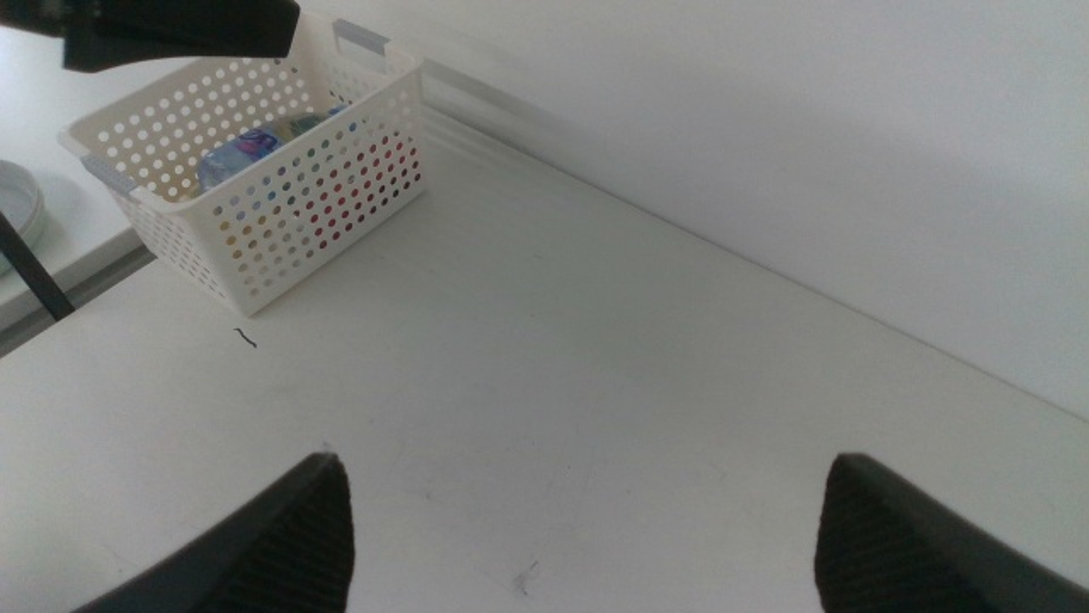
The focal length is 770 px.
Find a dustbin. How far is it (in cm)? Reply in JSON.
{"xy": [307, 188], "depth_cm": 65.5}
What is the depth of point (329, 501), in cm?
10.7
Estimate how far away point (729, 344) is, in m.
0.653
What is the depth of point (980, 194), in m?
0.536
